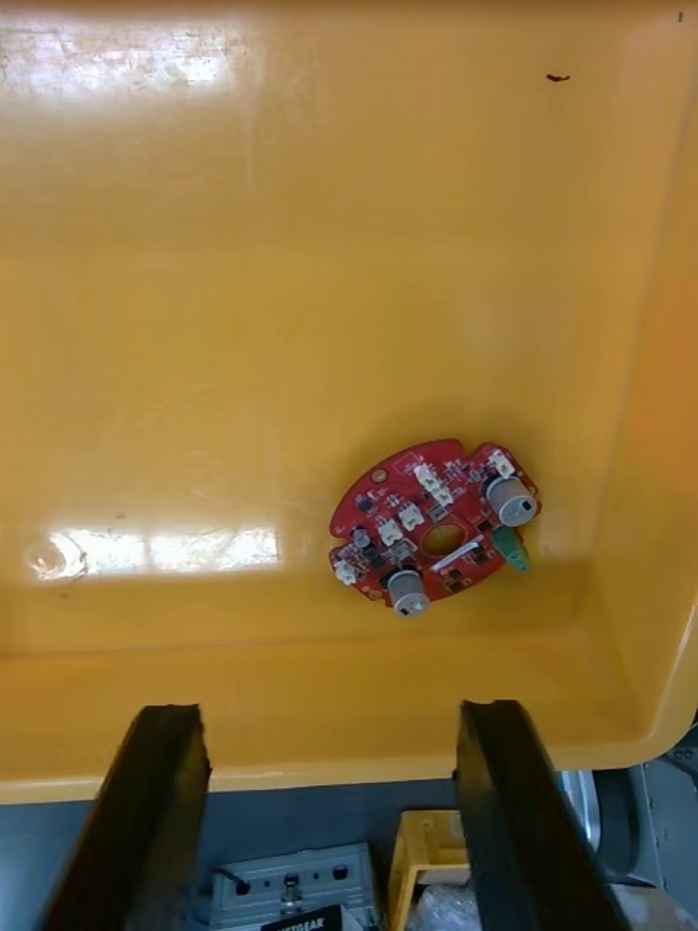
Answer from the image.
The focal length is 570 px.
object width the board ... 93 millimeters
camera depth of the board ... 248 millimeters
